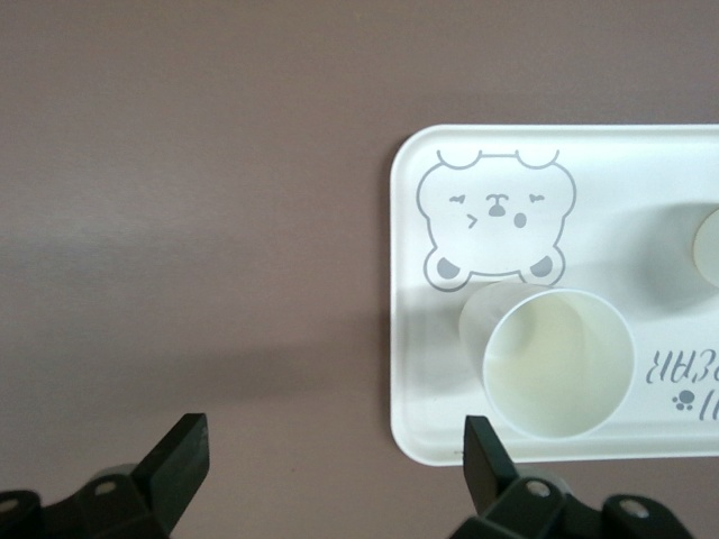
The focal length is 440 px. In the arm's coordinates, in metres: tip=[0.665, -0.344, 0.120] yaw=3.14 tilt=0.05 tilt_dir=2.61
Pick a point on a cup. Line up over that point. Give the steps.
Cup: pixel (551, 348)
Going straight down, the gripper lands at: (340, 347)
Offset right in the image ~ 0.136 m
Offset up in the image ~ -0.002 m
Image right, in the arm's axes = (cos(yaw), sin(yaw)) = (cos(3.14), sin(3.14)) = (-1.000, 0.002)
Image up, in the arm's axes = (-sin(yaw), cos(yaw)) = (-0.002, -1.000)
Move = offset right * image right + offset up * image up = 0.136 * (-1.000, 0.002) + (-0.002) * (-0.002, -1.000) = (-0.136, 0.002) m
Goal = tip + move = (0.665, -0.344) + (-0.136, 0.002) = (0.529, -0.342) m
Length of the move = sqrt((-0.136)**2 + 0.002**2) = 0.136 m
Lined up already (within 0.02 m)? 0.136 >= 0.02, so no
